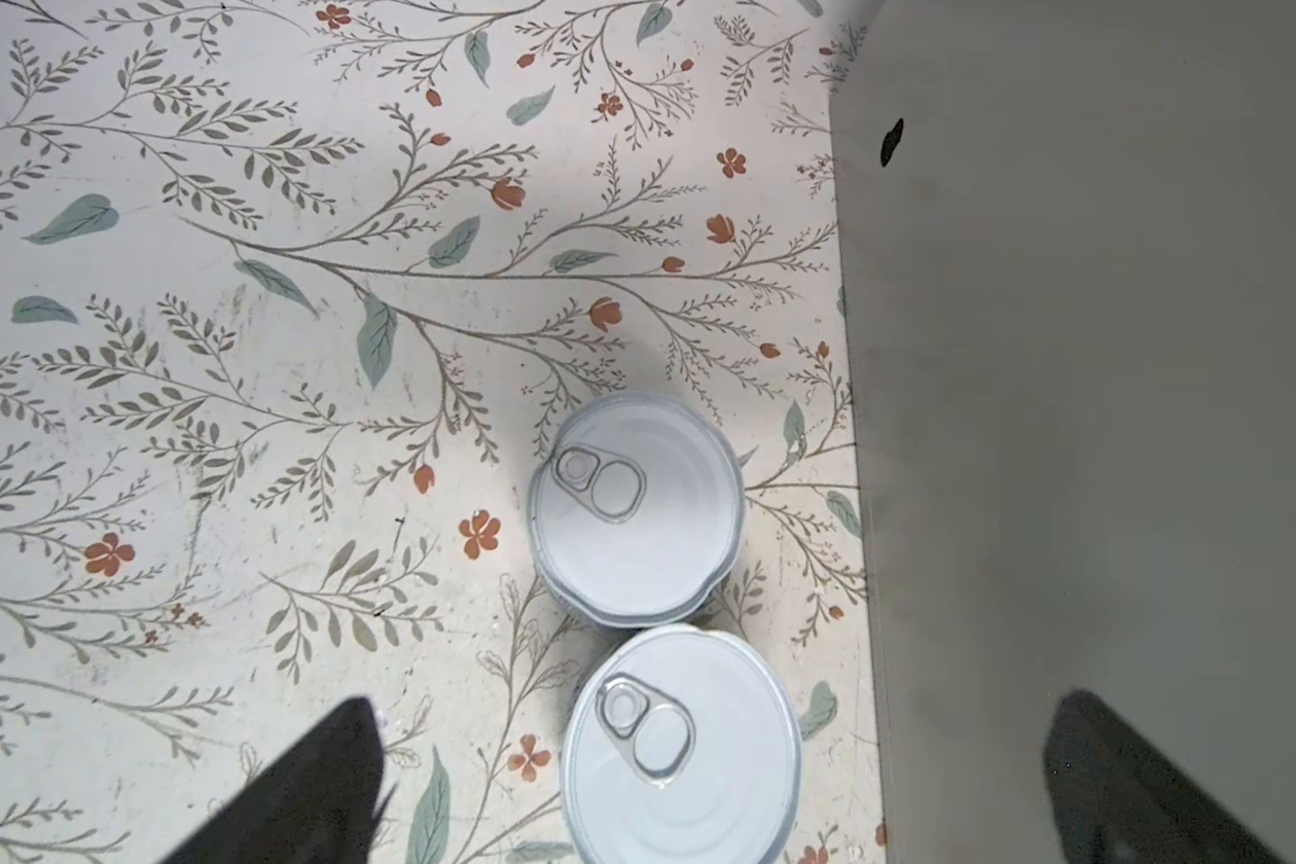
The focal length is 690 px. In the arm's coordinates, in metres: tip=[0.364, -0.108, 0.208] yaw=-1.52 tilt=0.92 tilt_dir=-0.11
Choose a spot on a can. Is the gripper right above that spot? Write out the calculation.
Can: at (683, 743)
Where the gripper would land: (622, 710)
Error right in the picture ≈ 0.019 m
Error up in the picture ≈ -0.009 m
Picture right, in the arm's axes = (cos(yaw), sin(yaw)) = (cos(-1.52), sin(-1.52)) = (0.051, -0.999)
Picture up, in the arm's axes = (-sin(yaw), cos(yaw)) = (0.999, 0.051)
Move = error right * picture right + error up * picture up = 0.019 * (0.051, -0.999) + (-0.009) * (0.999, 0.051) = (-0.008, -0.019) m
Goal = tip + move = (0.364, -0.108) + (-0.008, -0.019) = (0.356, -0.127) m
Length of the move = sqrt((-0.008)^2 + (-0.019)^2) = 0.021 m
Lined up (within 0.02 m)? 0.021 >= 0.02, so no
